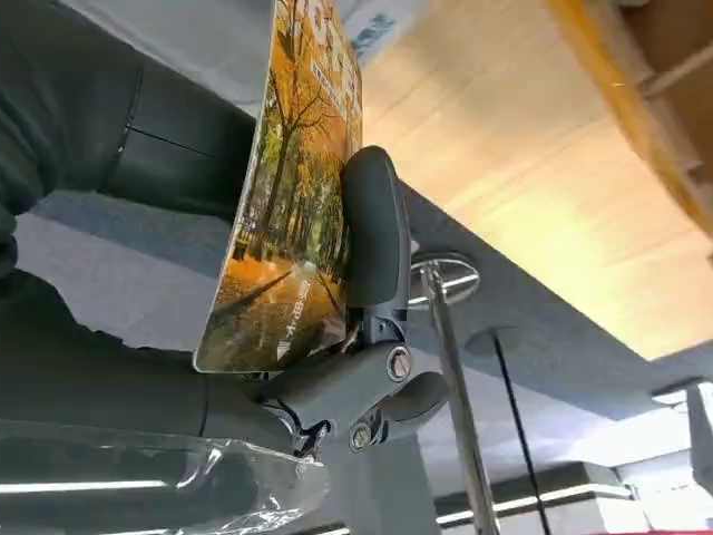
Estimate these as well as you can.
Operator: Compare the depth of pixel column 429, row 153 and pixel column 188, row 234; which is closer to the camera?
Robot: pixel column 429, row 153
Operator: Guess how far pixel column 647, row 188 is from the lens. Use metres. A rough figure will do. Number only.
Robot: 0.3
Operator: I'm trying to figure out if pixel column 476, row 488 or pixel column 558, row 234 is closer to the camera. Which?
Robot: pixel column 558, row 234
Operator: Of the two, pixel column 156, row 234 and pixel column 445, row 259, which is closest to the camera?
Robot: pixel column 156, row 234
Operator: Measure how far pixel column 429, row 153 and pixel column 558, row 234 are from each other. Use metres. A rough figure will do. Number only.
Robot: 0.1
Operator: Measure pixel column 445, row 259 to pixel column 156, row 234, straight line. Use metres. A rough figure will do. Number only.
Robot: 0.9
